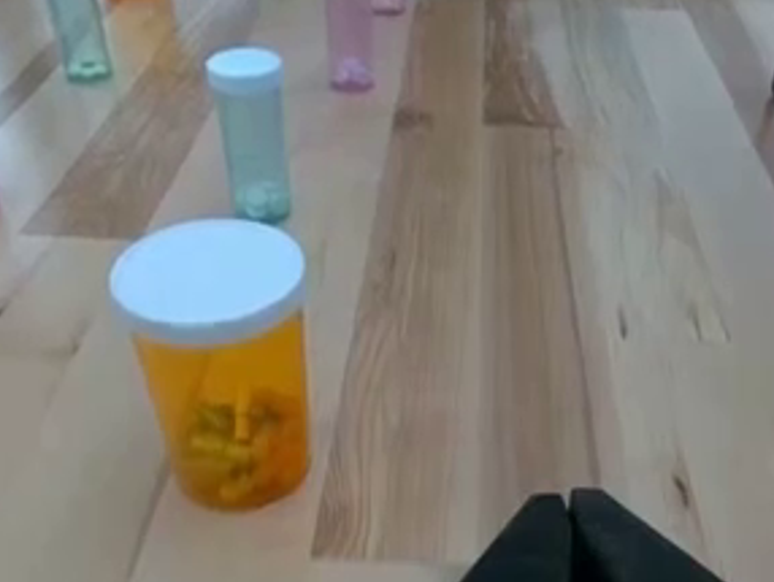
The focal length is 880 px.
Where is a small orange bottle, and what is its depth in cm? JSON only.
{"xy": [207, 282], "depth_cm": 20.4}
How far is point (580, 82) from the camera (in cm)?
47.4
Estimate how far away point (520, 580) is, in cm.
7.9
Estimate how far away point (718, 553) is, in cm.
23.6
